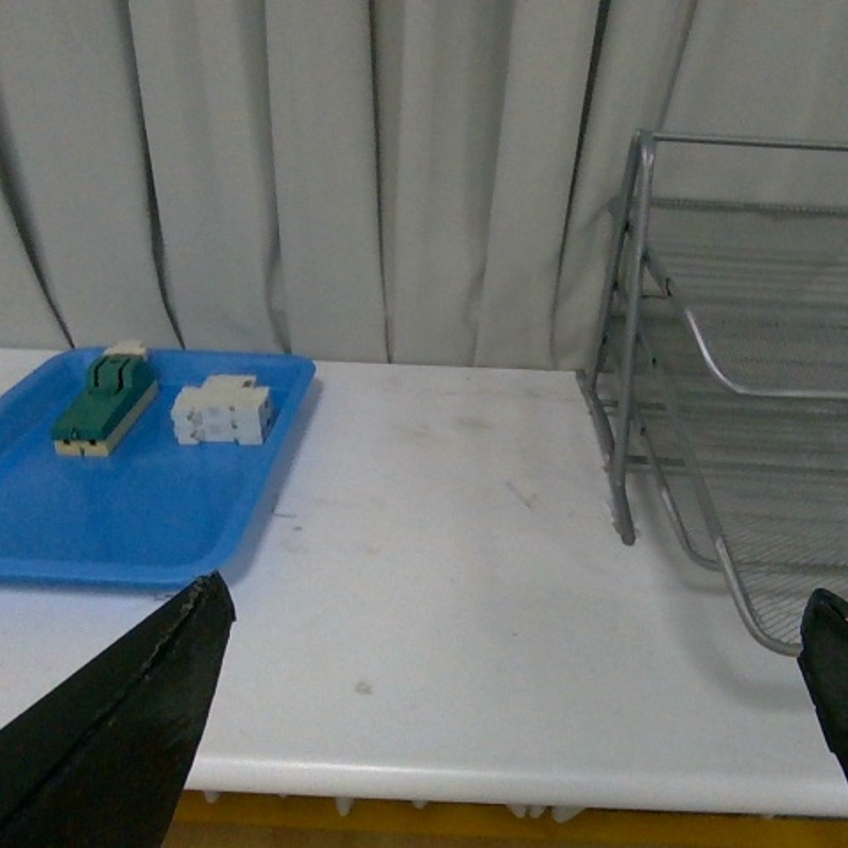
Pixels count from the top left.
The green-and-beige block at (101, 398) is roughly 5.8 cm across.
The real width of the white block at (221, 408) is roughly 8.4 cm.
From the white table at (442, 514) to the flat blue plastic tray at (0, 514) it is 33.2 cm.
